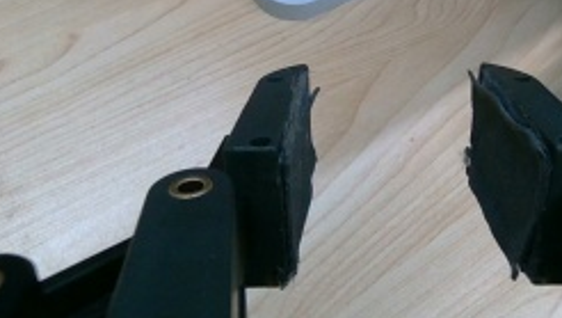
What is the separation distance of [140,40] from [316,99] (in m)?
0.093

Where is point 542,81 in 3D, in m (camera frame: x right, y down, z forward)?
(0.141, -0.041, 0.247)

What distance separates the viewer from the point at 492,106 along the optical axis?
9.3 centimetres

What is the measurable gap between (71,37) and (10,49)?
2.7 cm

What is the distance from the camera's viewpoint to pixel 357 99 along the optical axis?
242mm

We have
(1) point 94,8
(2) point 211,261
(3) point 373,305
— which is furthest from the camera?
(1) point 94,8

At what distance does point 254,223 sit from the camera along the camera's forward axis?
8.6cm

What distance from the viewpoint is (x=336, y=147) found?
22.9 cm

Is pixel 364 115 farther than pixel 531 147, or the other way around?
pixel 364 115

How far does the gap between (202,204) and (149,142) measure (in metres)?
0.161

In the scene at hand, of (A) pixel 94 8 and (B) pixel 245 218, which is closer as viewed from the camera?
(B) pixel 245 218

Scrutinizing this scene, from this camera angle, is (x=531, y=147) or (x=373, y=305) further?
(x=373, y=305)

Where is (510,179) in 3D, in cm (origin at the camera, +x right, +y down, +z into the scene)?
(4.3, 0.4, 8.7)

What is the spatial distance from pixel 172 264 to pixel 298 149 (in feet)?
0.123

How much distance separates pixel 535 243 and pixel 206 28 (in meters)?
0.215

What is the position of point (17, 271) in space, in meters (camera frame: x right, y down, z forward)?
(-0.032, 0.014, 0.069)

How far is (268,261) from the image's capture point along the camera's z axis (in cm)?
8.8

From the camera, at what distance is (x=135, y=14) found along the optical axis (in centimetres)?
26.5

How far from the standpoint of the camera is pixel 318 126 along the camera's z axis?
0.234 m

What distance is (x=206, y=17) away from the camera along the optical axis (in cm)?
26.5

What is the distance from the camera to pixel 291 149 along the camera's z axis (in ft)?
0.291

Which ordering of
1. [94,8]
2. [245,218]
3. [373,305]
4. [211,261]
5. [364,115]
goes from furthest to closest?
[94,8]
[364,115]
[373,305]
[245,218]
[211,261]

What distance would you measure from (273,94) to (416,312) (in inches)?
5.20
